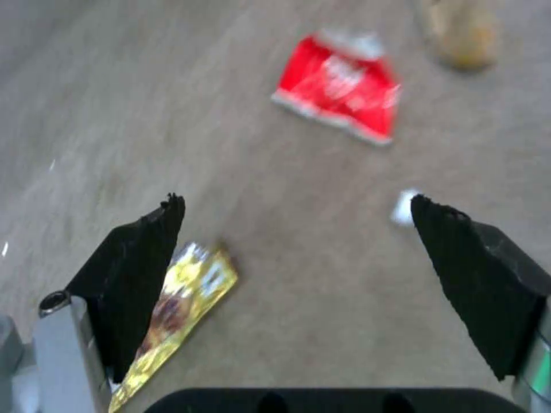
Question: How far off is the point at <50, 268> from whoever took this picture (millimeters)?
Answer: Close to 328 mm.

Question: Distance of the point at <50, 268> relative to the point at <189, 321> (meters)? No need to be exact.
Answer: Looks like 0.18 m.

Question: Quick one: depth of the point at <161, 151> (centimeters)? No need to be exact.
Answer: Close to 36 cm.

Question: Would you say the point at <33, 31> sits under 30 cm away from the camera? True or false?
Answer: False

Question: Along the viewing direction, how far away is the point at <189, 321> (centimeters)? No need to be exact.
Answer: Roughly 30 cm.

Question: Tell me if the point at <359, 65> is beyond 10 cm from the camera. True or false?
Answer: True

